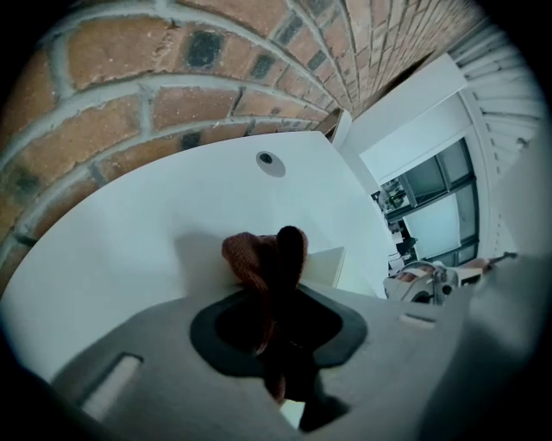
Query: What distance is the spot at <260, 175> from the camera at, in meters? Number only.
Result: 0.194
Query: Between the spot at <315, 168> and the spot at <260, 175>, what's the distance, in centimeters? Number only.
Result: 18.5
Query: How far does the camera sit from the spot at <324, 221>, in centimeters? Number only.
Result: 24.9
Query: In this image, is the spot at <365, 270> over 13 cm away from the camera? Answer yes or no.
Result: yes
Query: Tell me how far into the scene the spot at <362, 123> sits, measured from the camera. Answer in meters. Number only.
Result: 0.736
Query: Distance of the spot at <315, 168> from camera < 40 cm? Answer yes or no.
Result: yes
